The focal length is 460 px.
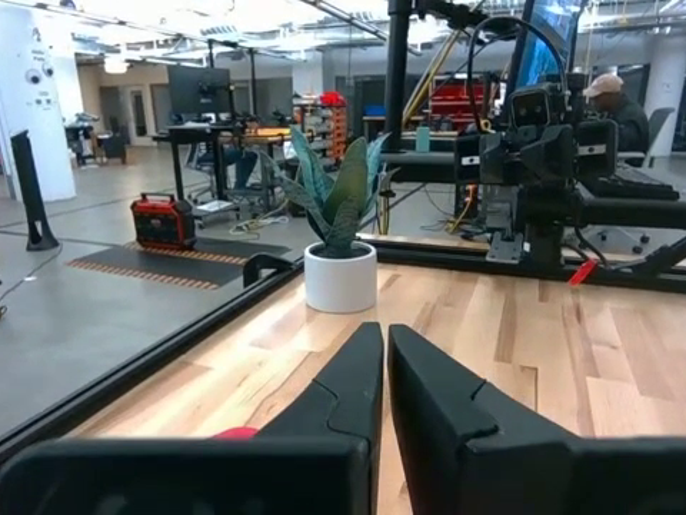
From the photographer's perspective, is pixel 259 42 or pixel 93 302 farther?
pixel 259 42

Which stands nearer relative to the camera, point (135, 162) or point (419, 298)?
point (419, 298)

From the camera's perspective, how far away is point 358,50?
14.239 feet

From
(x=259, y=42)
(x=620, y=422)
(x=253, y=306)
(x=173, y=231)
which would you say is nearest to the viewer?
(x=620, y=422)

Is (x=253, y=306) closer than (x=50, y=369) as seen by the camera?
Yes

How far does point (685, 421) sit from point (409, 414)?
0.326 meters

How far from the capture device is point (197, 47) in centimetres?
456.8

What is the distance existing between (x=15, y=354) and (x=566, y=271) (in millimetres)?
2268

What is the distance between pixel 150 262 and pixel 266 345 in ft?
8.854

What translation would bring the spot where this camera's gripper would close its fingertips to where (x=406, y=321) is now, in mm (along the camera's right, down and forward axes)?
(53, 43, 352)

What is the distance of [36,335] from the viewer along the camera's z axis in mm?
2141

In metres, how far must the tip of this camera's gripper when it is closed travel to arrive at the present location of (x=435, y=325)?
0.351

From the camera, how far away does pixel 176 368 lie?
0.413 metres

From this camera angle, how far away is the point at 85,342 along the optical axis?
2.036 m

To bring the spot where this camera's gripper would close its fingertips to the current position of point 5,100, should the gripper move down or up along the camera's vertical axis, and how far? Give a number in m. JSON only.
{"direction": "up", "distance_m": 1.255}

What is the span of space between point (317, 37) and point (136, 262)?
2749 mm

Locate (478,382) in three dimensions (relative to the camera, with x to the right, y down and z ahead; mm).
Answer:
(22, 20, 75)

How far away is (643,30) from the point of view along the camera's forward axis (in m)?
3.770

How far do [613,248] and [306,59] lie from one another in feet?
14.047

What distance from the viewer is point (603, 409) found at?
325mm

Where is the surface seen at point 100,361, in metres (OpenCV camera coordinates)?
(-0.996, 0.426, 1.889)

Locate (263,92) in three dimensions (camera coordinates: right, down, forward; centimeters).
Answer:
(-77.1, -160.2, 450.2)

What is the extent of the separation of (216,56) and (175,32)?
0.460 metres

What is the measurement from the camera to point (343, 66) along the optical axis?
4.383 m

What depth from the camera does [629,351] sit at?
1.262 feet

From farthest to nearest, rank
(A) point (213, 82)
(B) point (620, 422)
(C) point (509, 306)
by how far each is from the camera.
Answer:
(A) point (213, 82), (C) point (509, 306), (B) point (620, 422)

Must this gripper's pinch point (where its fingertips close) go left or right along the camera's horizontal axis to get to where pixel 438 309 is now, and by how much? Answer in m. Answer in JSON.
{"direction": "right", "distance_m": 0.088}
